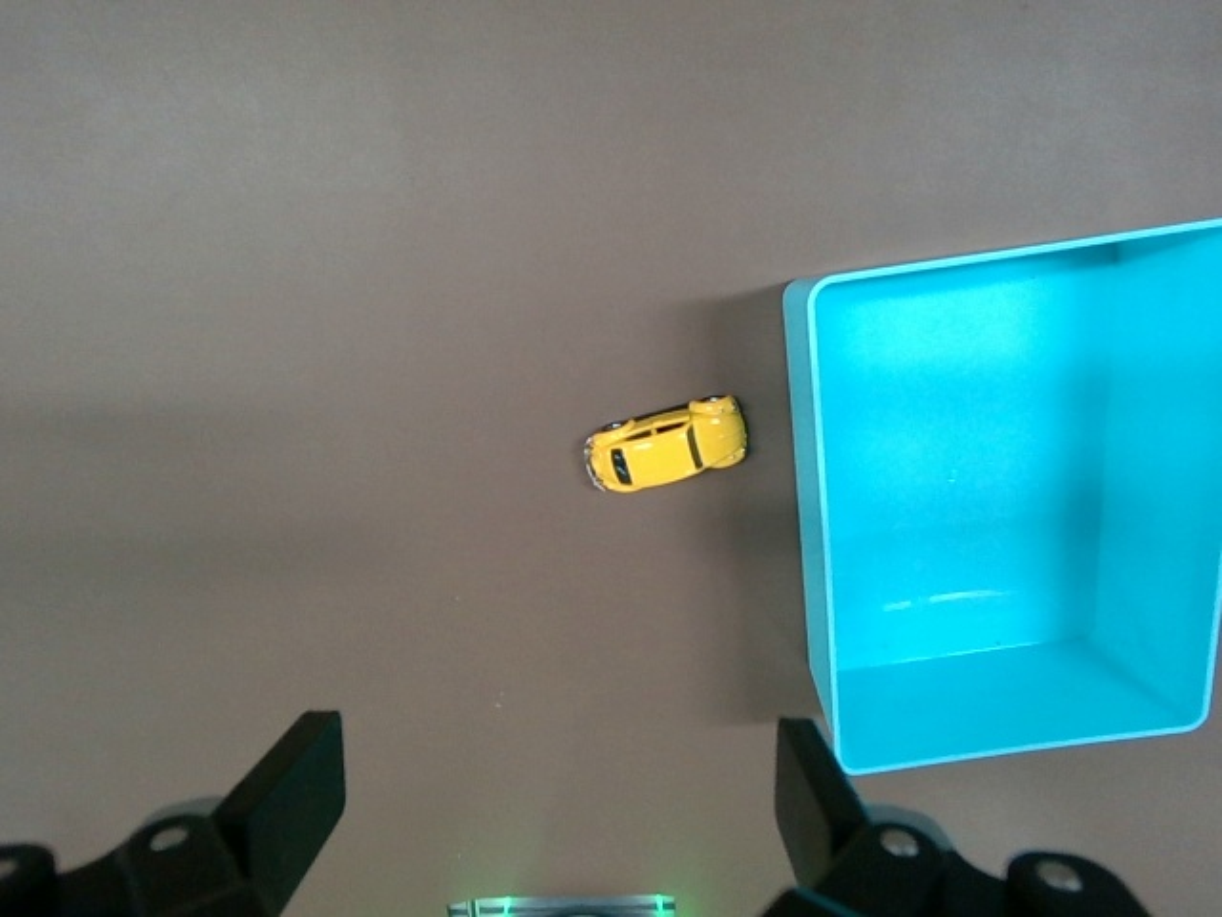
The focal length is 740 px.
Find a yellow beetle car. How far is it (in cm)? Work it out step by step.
Position in the image: (663, 446)
Opposite edges: (589, 468), (745, 424)
Span in the image = √((745 − 589)² + (468 − 424)²) = 162 px
Actual span ≈ 10.9 cm
Depth = focal length × actual span ÷ span in the image = 740 × 10.9 ÷ 162 = 49.8 cm
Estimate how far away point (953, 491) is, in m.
0.531
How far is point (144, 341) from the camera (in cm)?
48.4
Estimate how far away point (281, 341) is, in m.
0.487
